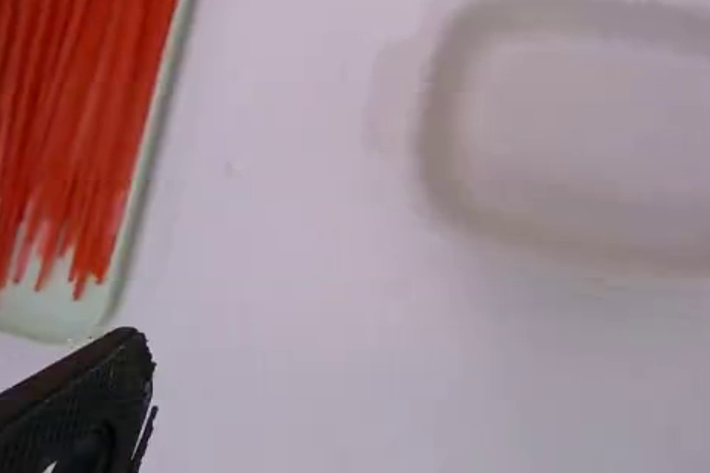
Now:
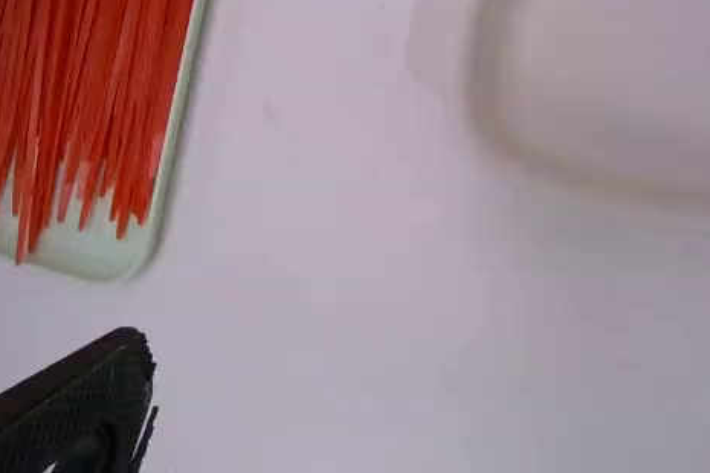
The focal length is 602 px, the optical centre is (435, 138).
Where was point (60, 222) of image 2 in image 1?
[16, 283]
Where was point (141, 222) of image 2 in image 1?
[100, 281]
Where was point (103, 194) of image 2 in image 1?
[62, 254]
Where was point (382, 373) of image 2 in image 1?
[338, 432]
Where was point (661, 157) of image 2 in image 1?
[602, 220]
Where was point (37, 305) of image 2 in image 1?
out of view
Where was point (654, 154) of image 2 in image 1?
[595, 217]
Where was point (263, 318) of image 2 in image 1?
[220, 378]
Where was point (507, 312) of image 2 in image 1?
[459, 369]
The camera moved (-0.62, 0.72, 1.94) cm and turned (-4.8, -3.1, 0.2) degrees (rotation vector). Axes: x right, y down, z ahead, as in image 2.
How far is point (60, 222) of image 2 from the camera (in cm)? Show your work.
Same point in image 1: (16, 283)
Lens distortion: small
Corrected for the turn = (16, 283) rotated by (4.8, 3.1, -0.2) degrees = (69, 228)
Parallax in x = 69 − 60 = 9 px, too small to triangulate
Estimated depth ≈ 36.5 cm
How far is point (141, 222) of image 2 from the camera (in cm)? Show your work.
Same point in image 1: (100, 281)
Lens distortion: small
Corrected for the turn = (100, 281) rotated by (4.8, 3.1, -0.2) degrees = (147, 227)
Parallax in x = 147 − 141 = 6 px, too small to triangulate
Estimated depth ≈ 35.2 cm
